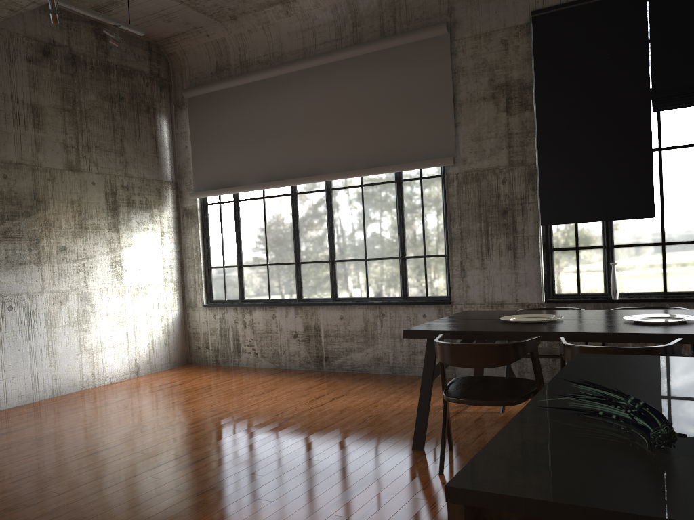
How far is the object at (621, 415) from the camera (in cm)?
119.3
